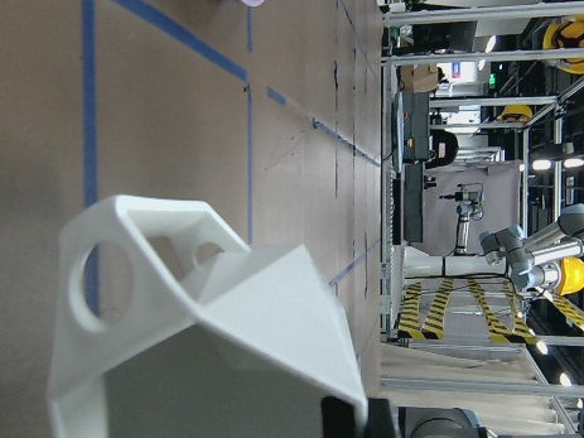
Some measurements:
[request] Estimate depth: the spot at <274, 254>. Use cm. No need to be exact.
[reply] It's 22 centimeters away.
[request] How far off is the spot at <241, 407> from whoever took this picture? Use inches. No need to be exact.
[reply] 8 inches, roughly.
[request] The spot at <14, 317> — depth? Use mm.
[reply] 219 millimeters from the camera.
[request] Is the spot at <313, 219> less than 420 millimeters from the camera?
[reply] no
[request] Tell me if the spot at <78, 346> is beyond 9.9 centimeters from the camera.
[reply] yes
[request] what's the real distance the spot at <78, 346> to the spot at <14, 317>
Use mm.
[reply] Looks like 73 millimeters.
